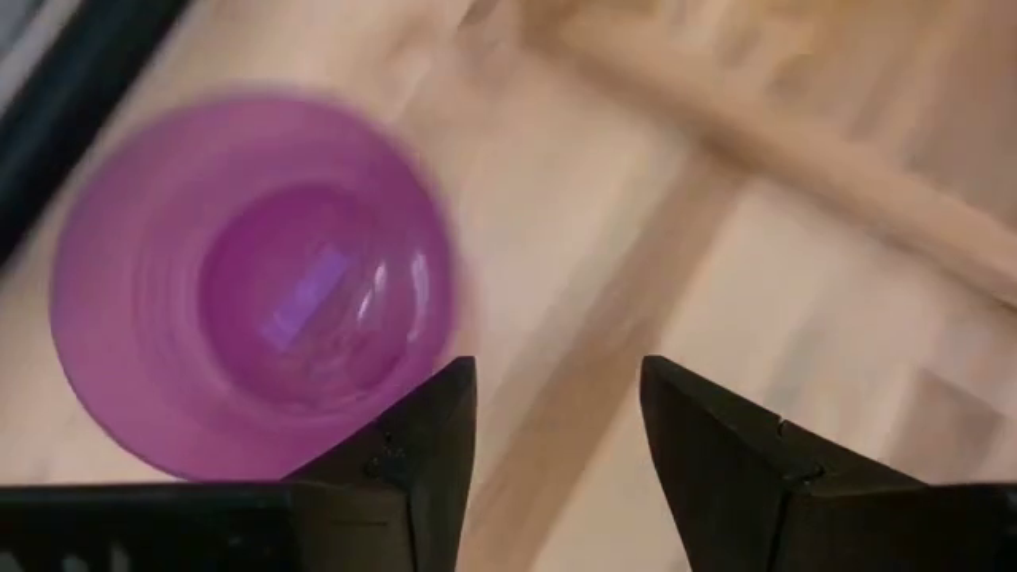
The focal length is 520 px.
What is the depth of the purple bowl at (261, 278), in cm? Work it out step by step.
Physical size ~ 14.9 cm
Opposite edges: (77, 394), (412, 170)
Size in the image = sqrt((412 - 77)**2 + (394 - 170)**2) = 403 px
Depth = focal length * physical size / size in the image = 520 * 14.9 / 403 = 19.2 cm
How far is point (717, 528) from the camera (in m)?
0.07
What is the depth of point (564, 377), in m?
0.19
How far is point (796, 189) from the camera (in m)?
0.20
